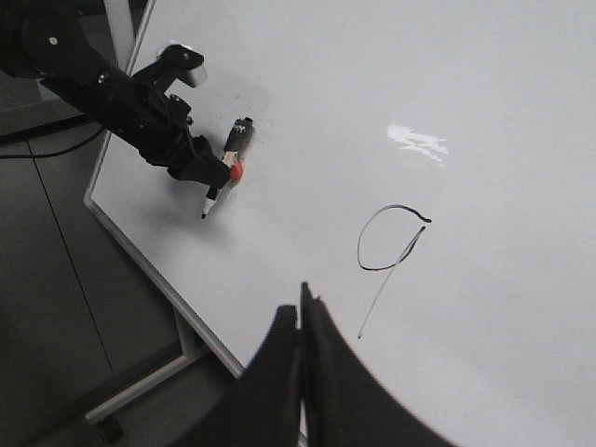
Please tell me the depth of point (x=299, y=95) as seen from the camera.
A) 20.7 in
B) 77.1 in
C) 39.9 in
A) 20.7 in
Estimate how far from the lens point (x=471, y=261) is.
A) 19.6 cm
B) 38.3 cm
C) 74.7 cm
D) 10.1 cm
B) 38.3 cm
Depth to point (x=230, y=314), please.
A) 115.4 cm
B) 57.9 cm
B) 57.9 cm
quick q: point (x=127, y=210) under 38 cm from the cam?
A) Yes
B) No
B) No
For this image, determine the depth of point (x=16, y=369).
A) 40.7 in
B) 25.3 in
A) 40.7 in
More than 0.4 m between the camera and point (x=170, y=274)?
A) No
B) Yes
B) Yes
